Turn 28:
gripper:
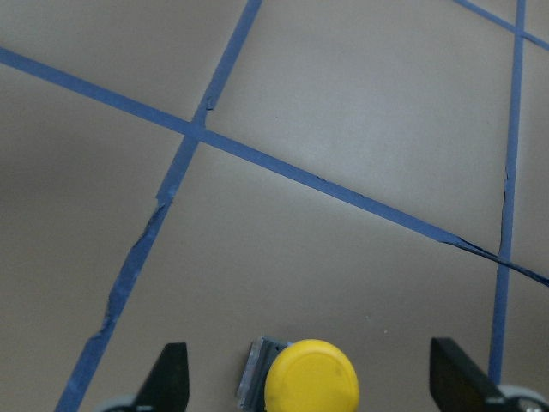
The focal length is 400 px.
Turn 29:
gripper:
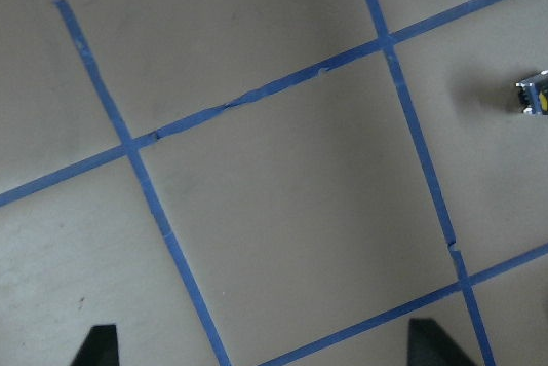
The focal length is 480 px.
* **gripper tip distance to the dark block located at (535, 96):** 37.6 centimetres
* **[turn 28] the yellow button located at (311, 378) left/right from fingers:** Right 0.2 centimetres
